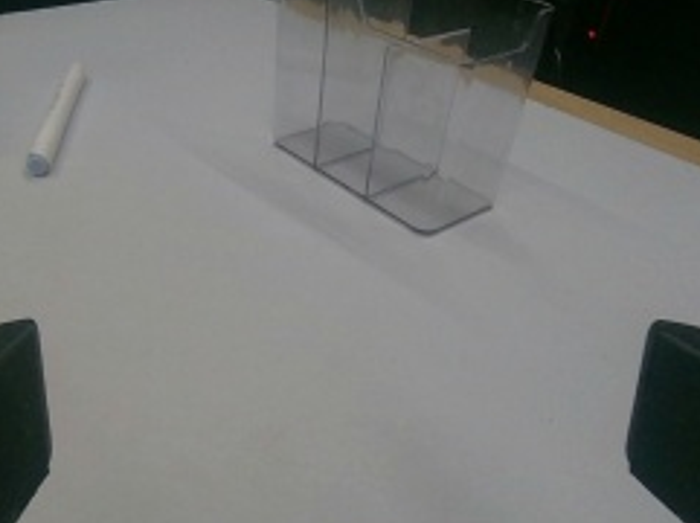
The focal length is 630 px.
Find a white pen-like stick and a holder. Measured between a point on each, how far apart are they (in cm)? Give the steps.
White pen-like stick: pixel (42, 158), depth: about 33.6 cm
Holder: pixel (408, 47), depth: about 27.5 cm
Difference across the image: about 18.5 cm
Depth difference = 33.6 - 27.5 = 6.1 cm
Straight-line distance = sqrt(difference across the image^2 + depth difference^2) = sqrt(18.5^2 + 6.1^2) = 19.5 cm
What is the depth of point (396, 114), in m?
0.295
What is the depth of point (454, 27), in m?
0.318
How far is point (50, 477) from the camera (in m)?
0.195
